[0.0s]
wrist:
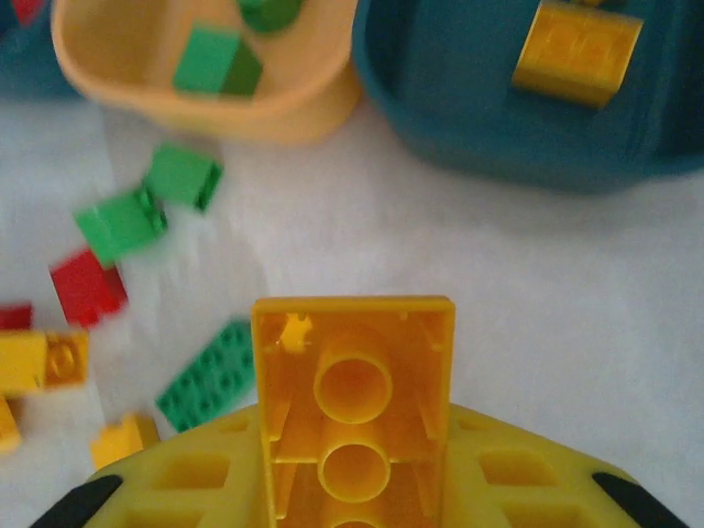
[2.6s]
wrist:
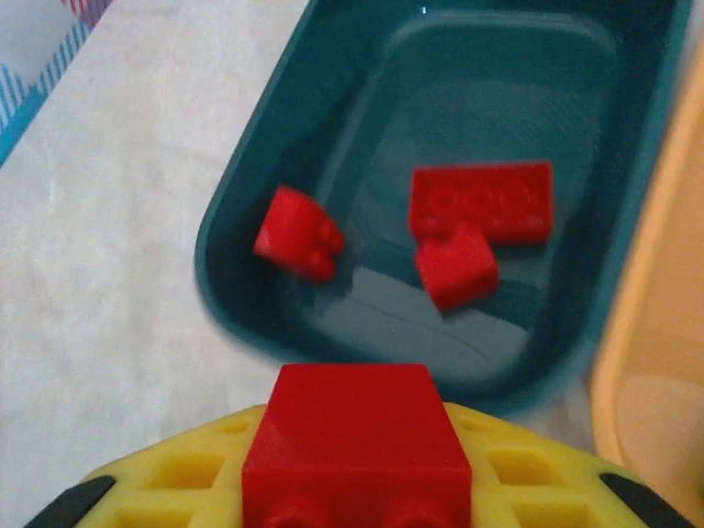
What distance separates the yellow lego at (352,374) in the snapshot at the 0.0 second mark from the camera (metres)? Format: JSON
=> {"result_m": 0.070}
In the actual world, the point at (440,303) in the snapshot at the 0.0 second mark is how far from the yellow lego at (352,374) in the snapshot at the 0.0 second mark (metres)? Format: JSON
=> {"result_m": 0.019}
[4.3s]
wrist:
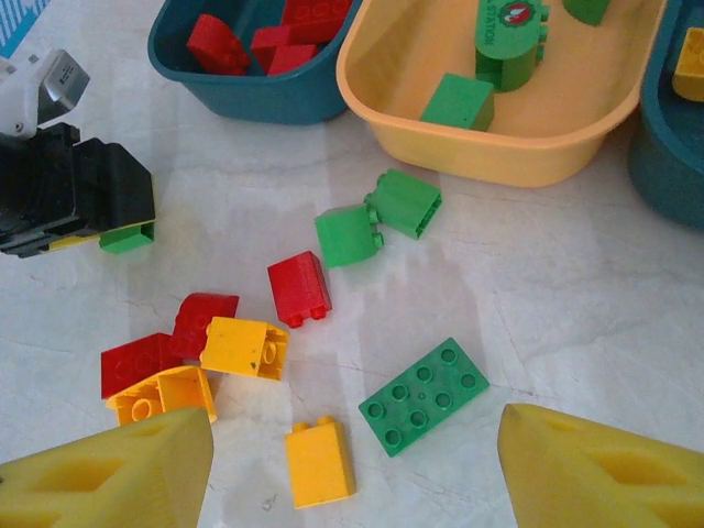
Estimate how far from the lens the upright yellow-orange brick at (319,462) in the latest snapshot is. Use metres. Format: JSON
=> {"result_m": 0.232}
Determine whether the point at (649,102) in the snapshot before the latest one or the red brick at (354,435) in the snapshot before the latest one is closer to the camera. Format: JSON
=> {"result": "red brick at (354,435) in the snapshot before the latest one"}
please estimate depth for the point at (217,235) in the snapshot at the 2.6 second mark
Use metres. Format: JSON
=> {"result_m": 0.195}
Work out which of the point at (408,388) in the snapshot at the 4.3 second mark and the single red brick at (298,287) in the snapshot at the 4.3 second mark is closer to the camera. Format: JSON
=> {"result": "point at (408,388) in the snapshot at the 4.3 second mark"}
